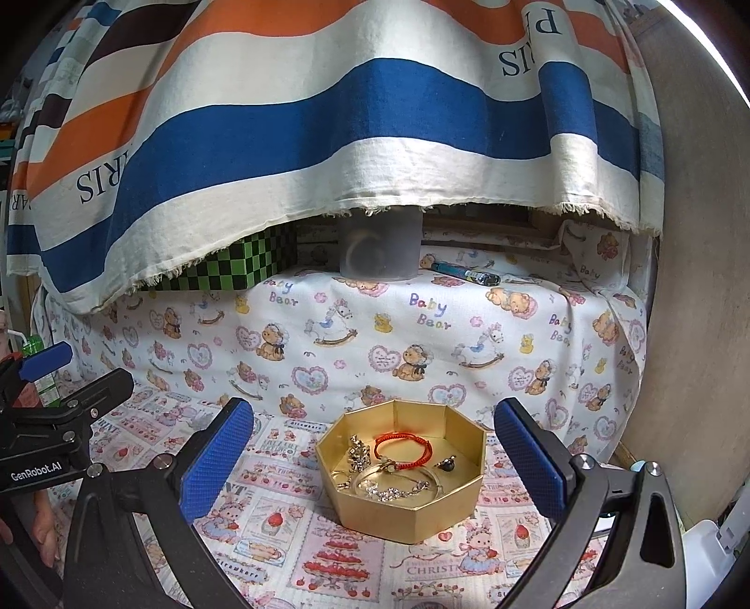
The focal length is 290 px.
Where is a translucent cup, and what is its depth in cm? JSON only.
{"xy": [380, 253], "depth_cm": 24.3}
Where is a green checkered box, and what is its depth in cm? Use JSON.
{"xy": [235, 267], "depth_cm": 21.6}
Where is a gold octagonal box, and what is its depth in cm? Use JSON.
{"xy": [413, 511], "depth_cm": 13.0}
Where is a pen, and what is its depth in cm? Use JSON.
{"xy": [464, 273], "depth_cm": 25.7}
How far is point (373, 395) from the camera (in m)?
0.264
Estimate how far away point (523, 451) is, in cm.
7.7
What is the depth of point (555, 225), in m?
0.320
